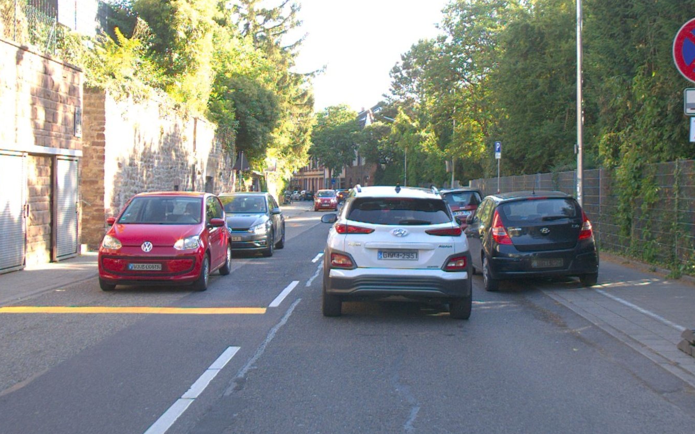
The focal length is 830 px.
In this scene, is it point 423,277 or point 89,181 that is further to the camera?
point 89,181

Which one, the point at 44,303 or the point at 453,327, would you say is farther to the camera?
the point at 44,303

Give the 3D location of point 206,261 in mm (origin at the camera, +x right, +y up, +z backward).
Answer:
(-2124, -645, -12592)

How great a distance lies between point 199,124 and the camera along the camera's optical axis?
1139 inches

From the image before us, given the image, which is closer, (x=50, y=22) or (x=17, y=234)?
(x=17, y=234)

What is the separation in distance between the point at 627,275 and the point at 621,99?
372cm

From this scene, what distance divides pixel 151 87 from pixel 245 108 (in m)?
16.3

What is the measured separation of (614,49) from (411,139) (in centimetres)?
6171

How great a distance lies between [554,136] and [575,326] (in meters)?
18.0

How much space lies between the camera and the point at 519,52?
2901 cm

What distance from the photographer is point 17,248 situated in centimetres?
1495

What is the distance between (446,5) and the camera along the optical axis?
43048 mm

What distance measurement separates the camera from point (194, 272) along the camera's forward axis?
12435mm

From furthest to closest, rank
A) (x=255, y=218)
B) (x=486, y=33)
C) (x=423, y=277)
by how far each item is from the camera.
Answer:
(x=486, y=33) → (x=255, y=218) → (x=423, y=277)

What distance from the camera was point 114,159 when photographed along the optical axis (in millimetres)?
20387

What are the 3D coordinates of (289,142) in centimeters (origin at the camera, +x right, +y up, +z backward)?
(-448, 548, -6452)

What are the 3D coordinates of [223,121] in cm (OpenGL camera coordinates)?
(-512, 377, -3427)

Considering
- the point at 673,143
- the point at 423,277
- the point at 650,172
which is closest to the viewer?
the point at 423,277

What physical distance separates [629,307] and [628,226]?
7.11 meters

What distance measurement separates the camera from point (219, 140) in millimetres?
33603

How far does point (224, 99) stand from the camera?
1467 inches

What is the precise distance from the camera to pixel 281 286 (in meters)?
13.2

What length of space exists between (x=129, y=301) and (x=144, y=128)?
38.4 ft
